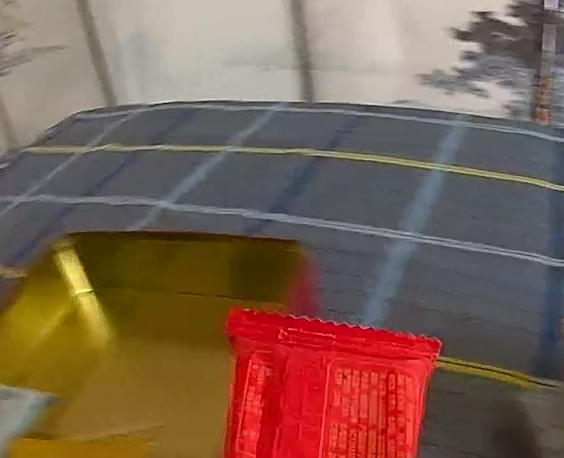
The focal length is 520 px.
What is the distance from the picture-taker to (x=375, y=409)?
0.375 feet

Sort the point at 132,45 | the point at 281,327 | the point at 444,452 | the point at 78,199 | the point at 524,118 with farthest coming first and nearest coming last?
the point at 132,45
the point at 524,118
the point at 78,199
the point at 444,452
the point at 281,327

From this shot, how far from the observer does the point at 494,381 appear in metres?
0.238

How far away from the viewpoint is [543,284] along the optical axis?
29.3cm

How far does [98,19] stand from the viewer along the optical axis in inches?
44.54

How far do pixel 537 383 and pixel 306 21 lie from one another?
944 mm

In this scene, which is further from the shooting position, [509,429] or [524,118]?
[524,118]

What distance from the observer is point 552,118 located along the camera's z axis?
0.886 meters

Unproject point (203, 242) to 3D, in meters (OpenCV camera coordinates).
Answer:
(-0.045, 0.007, 0.298)

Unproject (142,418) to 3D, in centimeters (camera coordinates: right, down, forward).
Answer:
(-7.5, 9.7, 25.3)

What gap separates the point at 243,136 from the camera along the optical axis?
0.541 meters

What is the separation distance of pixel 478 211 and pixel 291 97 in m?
0.828

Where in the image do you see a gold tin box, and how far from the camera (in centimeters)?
[172, 281], 32.3 centimeters

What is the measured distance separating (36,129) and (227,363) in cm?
140.1

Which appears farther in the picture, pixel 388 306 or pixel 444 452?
pixel 388 306

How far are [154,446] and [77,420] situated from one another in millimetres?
54

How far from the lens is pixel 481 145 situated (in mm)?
464

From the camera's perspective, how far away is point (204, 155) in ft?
1.692
